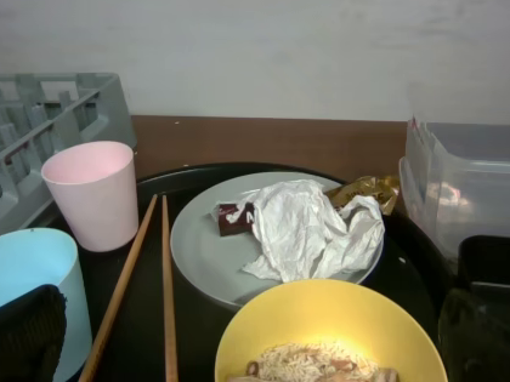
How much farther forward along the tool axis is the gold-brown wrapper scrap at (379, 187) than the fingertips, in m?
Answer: 0.290 m
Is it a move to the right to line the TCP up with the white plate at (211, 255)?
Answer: No
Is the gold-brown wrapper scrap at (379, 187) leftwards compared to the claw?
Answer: No
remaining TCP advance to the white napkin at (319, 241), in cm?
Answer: 19.0 cm
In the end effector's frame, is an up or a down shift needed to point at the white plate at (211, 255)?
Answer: Down
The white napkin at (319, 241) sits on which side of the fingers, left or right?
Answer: Right
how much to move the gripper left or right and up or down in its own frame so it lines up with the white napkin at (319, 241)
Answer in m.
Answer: 0.055 m right; 0.119 m down
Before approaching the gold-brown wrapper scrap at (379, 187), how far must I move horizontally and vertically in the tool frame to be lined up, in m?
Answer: 0.132 m right; 0.122 m down
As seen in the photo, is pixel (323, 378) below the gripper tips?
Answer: Yes
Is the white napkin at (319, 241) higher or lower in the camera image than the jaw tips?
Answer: Higher
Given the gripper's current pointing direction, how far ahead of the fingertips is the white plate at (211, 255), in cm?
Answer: 21.5 cm
